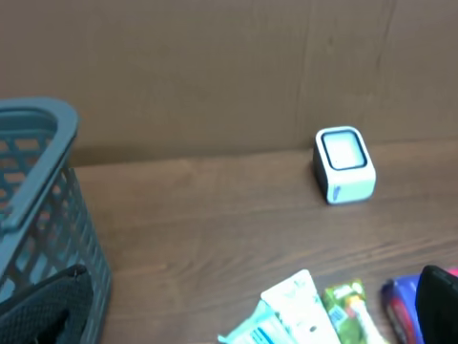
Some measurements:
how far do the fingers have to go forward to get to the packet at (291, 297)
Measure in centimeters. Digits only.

23.7

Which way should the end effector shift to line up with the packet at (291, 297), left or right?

right

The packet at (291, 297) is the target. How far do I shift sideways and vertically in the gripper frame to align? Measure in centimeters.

5.9 right and 27.0 down

